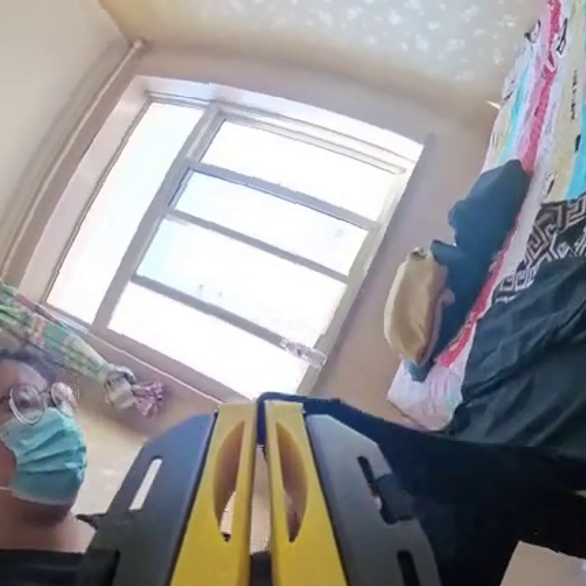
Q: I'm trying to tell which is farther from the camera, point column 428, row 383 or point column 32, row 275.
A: point column 32, row 275
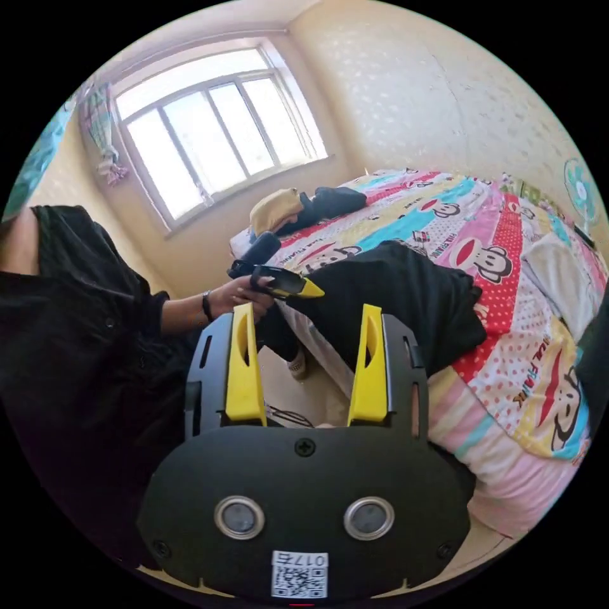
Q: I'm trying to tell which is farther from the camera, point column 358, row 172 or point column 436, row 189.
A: point column 358, row 172
